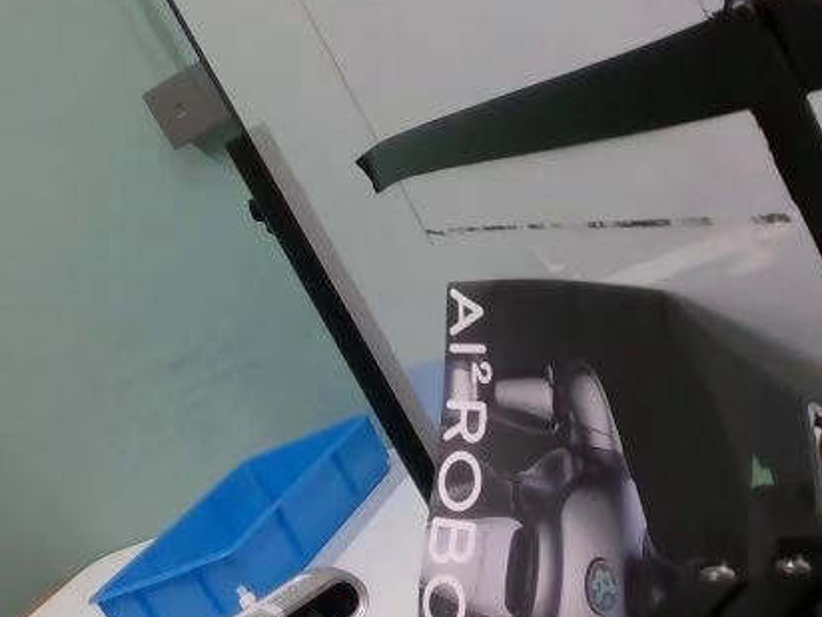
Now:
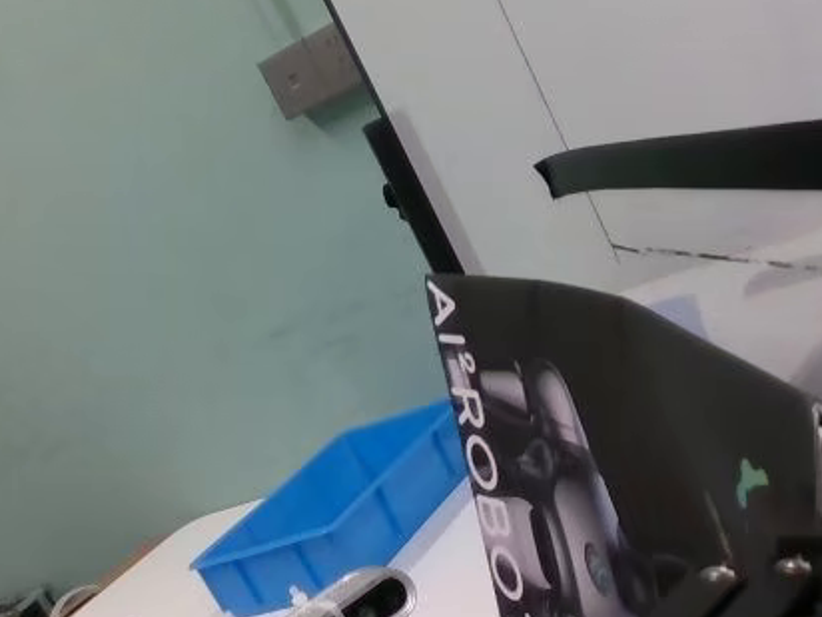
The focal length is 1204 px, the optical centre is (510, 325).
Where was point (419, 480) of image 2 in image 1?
[320, 500]
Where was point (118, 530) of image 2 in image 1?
[23, 573]
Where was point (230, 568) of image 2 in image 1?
[131, 599]
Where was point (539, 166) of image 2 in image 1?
[361, 162]
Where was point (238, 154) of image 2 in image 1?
[127, 186]
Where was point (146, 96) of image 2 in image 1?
[31, 132]
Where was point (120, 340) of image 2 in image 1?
[16, 379]
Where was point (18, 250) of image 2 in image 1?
out of view
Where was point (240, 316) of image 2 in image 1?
[137, 348]
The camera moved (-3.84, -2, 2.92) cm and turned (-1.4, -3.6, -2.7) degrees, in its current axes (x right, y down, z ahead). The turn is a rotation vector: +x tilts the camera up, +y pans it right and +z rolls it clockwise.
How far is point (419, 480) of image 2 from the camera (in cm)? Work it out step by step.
Same point in image 1: (320, 500)
Lens distortion: small
Without the rotation = (320, 500) rotated by (1.4, 3.6, 2.7) degrees = (390, 462)
Disparity in x = 390 - 419 = -29 px
Pixels from centre = 390 - 510 = -120 px
Depth = (focal length * move right - pixels from centre * move ahead) / disparity = (1204 * (-3.84) - (-120) * 2.92) / (-29) = (-4623.36 - (-350.4)) / (-29) = -4272.96 / (-29) = 147.3 cm
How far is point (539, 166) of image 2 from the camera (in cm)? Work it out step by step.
Same point in image 1: (361, 162)
Lens distortion: small
Without the rotation = (361, 162) rotated by (1.4, 3.6, 2.7) degrees = (445, 128)
Disparity in x = 445 - 539 = -94 px
Pixels from centre = 445 - 510 = -65 px
Depth = (focal length * move right - pixels from centre * move ahead) / disparity = (1204 * (-3.84) - (-65) * 2.92) / (-94) = (-4623.36 - (-189.8)) / (-94) = -4433.56 / (-94) = 47.2 cm
